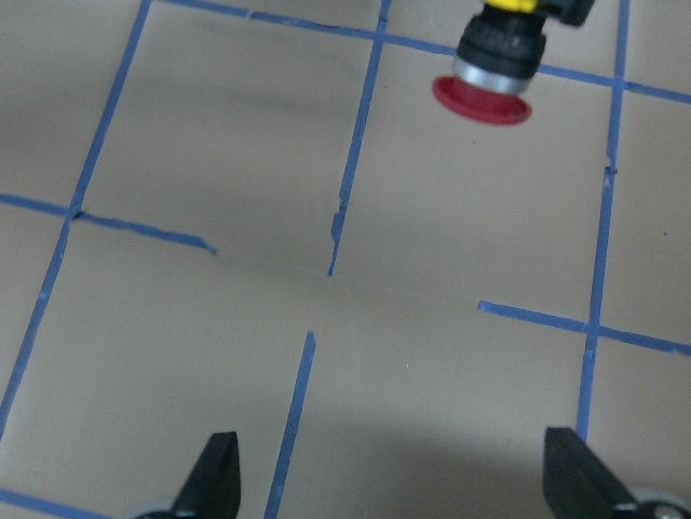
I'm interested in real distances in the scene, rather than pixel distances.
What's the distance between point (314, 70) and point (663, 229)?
about 358 mm
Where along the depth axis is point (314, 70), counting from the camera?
about 488 mm
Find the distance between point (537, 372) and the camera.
about 428 mm
